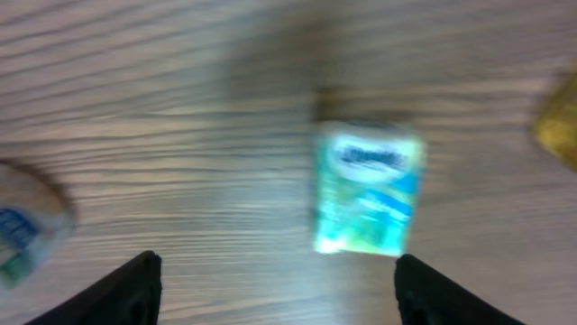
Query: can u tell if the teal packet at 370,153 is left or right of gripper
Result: Right.
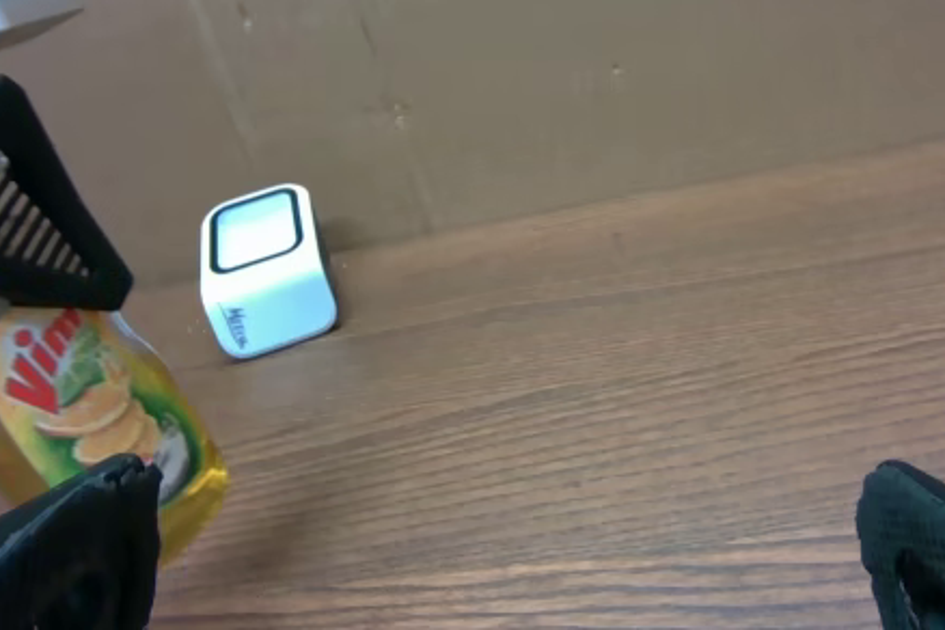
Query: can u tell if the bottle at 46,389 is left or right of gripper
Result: Left.
